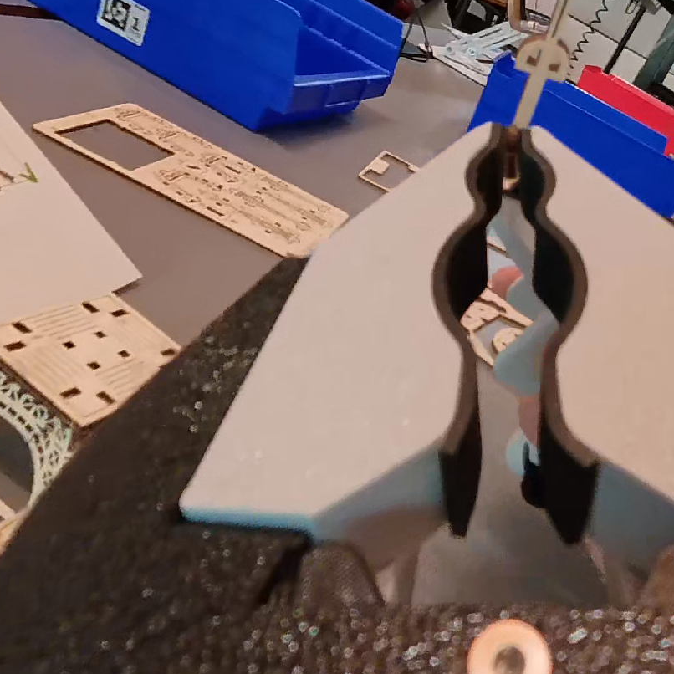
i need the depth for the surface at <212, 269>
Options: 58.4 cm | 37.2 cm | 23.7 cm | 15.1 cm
37.2 cm
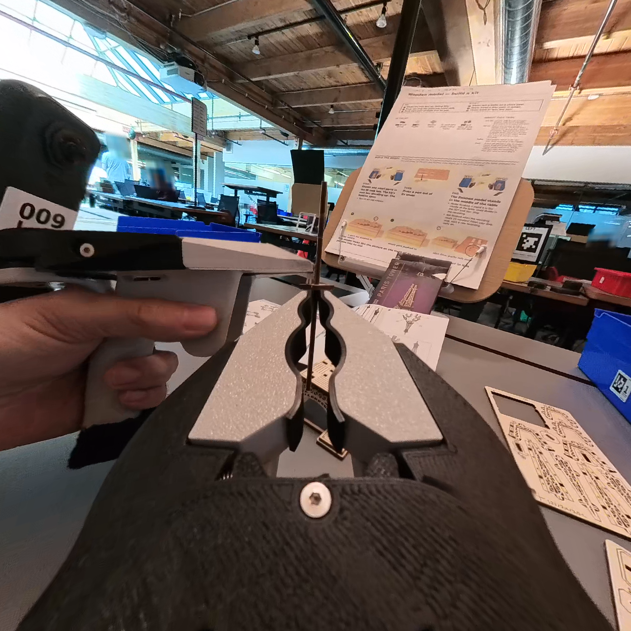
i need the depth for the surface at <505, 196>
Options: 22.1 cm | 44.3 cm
44.3 cm
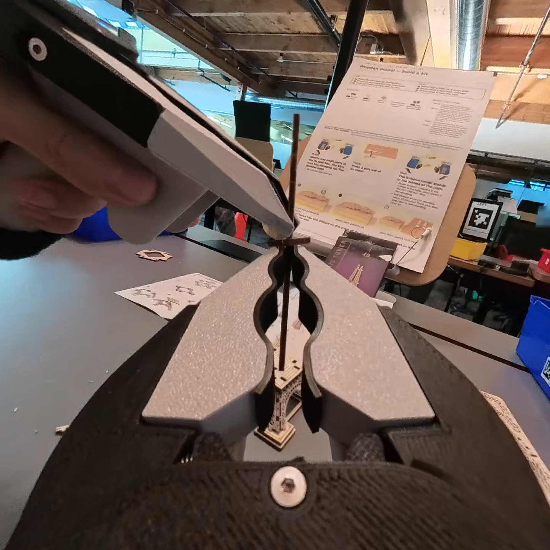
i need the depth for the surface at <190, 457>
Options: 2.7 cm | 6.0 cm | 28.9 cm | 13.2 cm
6.0 cm
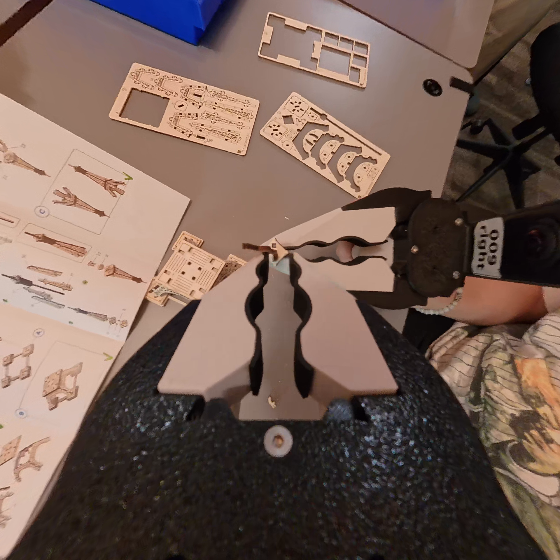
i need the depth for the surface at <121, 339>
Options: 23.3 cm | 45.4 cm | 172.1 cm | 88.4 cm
23.3 cm
